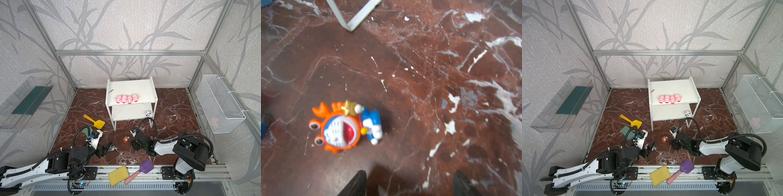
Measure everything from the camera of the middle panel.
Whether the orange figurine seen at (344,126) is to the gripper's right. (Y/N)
N
